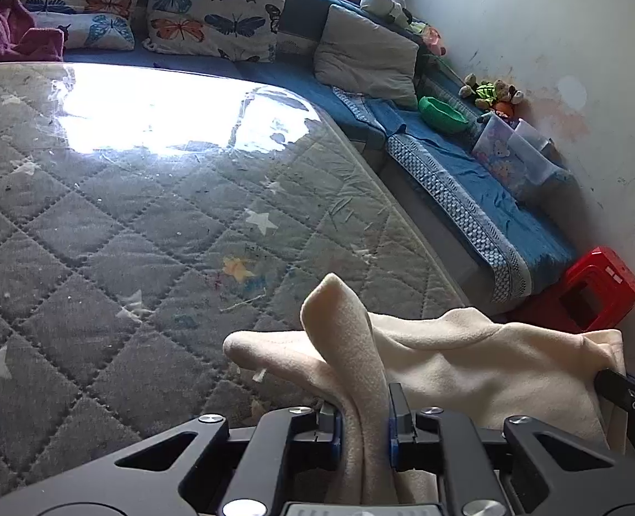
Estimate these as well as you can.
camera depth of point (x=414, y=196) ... 1.54 m.
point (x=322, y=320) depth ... 0.14 m.
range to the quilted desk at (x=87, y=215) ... 0.25 m.
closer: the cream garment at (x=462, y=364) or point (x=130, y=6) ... The cream garment at (x=462, y=364).
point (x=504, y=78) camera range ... 1.95 m.
